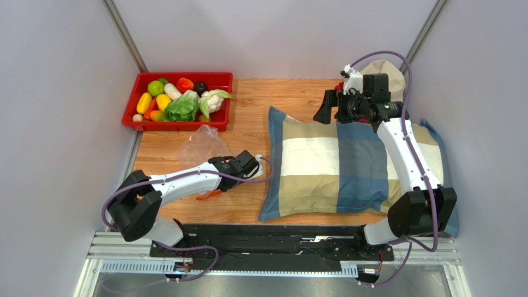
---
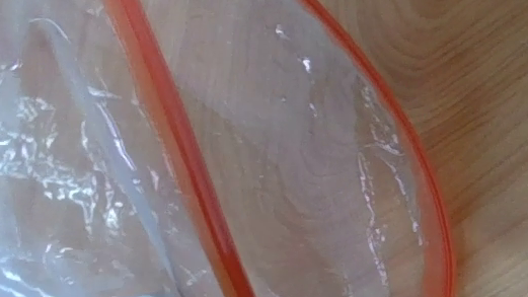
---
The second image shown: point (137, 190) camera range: 16.3 centimeters
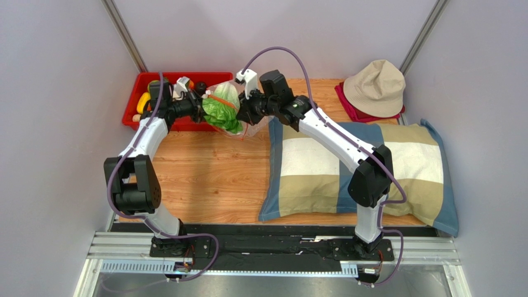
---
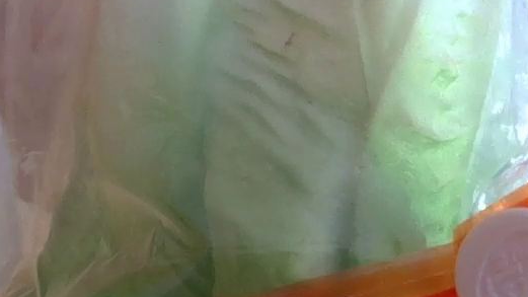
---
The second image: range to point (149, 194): 16.2 centimeters
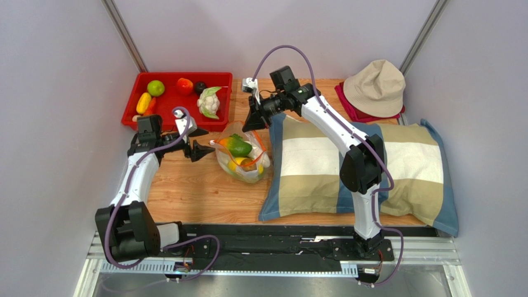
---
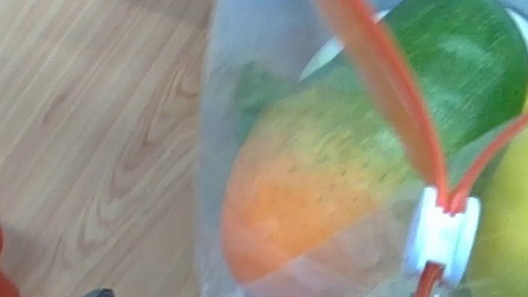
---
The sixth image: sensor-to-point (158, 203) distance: 37.4 centimeters
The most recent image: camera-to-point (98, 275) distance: 35.3 centimeters
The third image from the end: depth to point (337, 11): 9.7 centimeters
